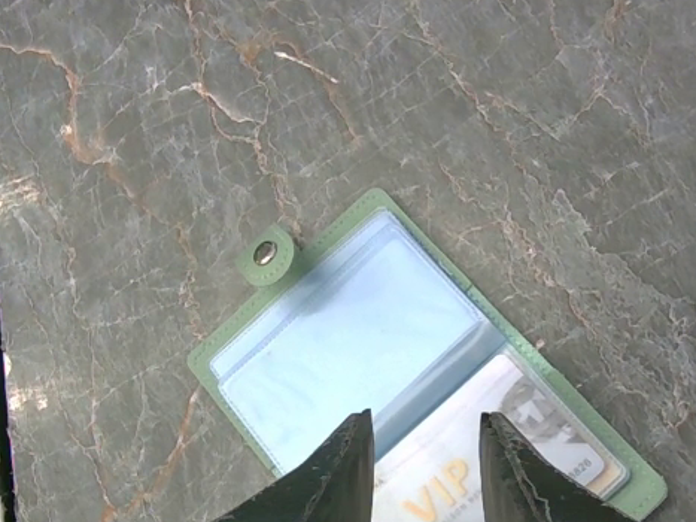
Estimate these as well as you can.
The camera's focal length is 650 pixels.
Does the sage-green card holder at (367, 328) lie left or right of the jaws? left
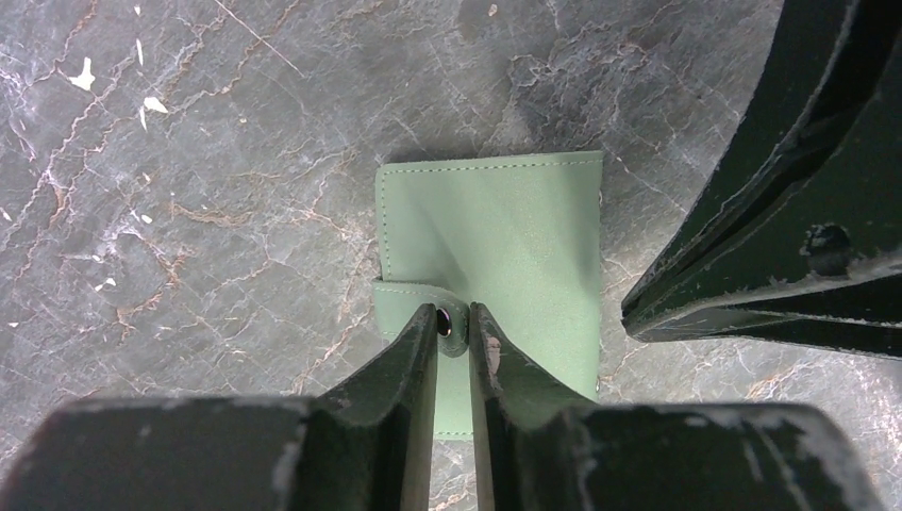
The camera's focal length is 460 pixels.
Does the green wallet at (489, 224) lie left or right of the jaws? right
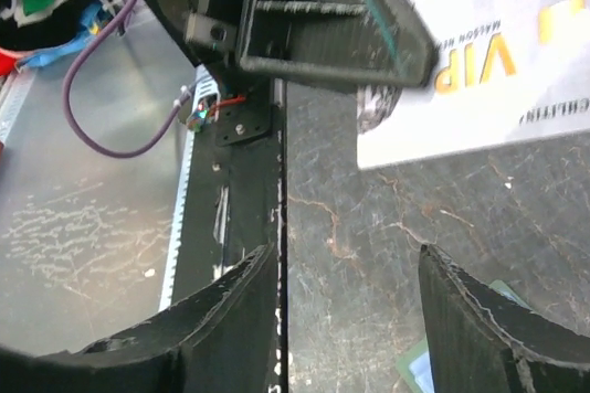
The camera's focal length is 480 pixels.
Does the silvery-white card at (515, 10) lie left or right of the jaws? right
